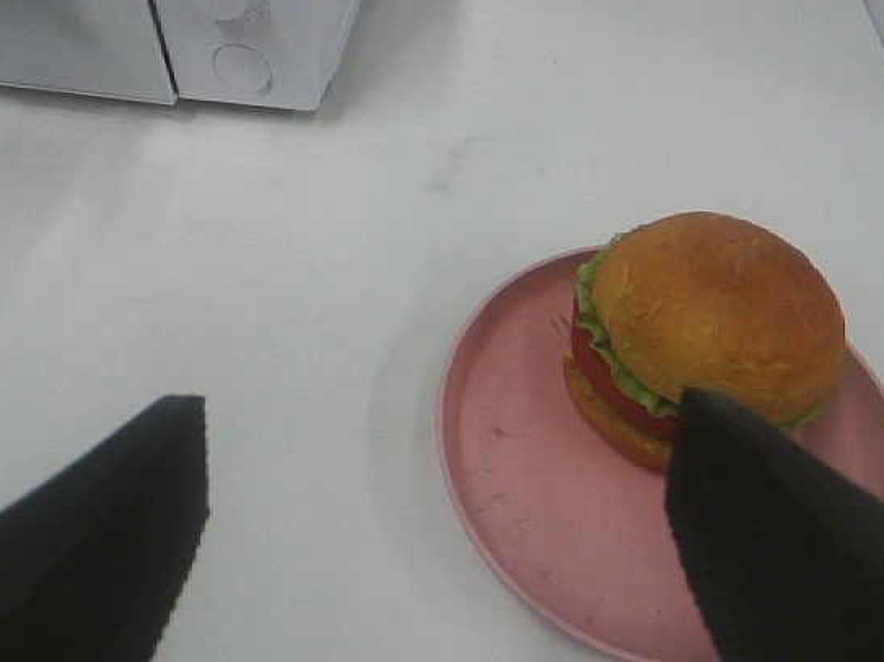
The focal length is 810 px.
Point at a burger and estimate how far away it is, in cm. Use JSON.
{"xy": [712, 321], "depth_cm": 32.3}
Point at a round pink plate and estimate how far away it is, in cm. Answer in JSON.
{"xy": [538, 516], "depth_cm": 36.7}
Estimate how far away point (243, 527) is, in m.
0.365
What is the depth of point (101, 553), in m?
0.085
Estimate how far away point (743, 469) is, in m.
0.097
